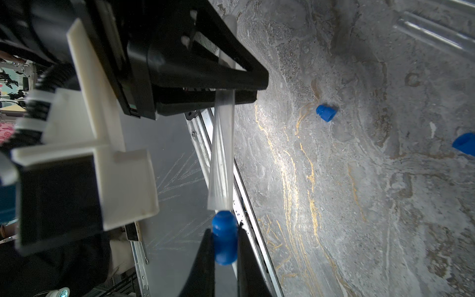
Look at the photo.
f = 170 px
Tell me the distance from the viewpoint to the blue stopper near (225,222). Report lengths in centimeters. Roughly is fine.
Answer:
9
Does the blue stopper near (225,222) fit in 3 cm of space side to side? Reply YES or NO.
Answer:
YES
